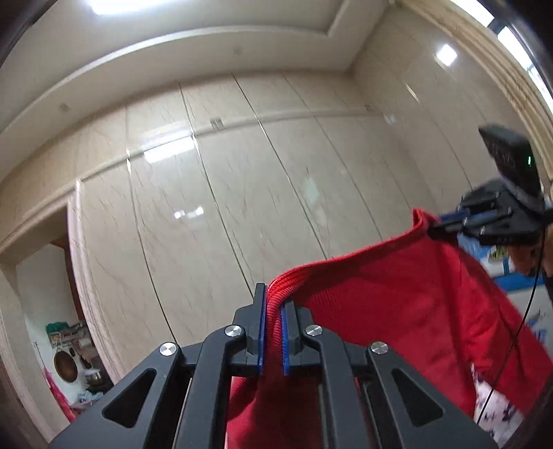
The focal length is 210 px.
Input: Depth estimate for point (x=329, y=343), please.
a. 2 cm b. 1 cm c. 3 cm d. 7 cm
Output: d
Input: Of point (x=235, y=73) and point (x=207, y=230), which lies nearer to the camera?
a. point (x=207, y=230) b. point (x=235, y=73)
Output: a
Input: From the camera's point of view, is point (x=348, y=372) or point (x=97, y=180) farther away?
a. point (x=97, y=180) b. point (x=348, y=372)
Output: a
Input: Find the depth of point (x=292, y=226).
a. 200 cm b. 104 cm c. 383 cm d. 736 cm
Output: b
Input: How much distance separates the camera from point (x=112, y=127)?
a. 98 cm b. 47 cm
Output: a
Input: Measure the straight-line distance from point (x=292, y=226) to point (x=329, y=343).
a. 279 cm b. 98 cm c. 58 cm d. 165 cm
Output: b
